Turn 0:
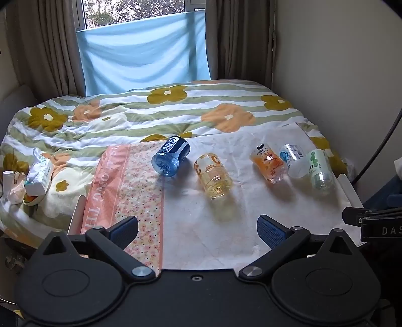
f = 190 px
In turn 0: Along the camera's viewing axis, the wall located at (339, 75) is 688 mm out.
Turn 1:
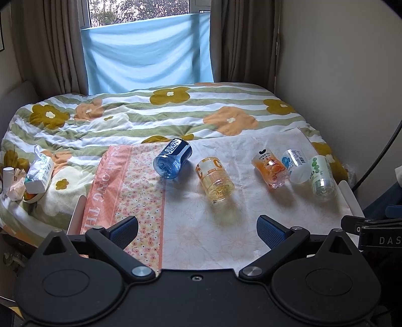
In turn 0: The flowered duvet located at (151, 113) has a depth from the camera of 1004 mm.
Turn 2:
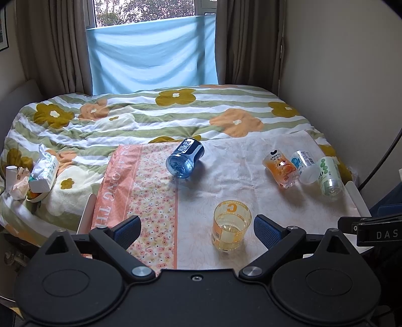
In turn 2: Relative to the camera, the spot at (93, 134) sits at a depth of 933 mm.
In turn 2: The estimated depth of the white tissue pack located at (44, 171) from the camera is 573 mm.
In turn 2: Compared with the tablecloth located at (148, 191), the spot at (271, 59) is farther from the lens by 847 mm.
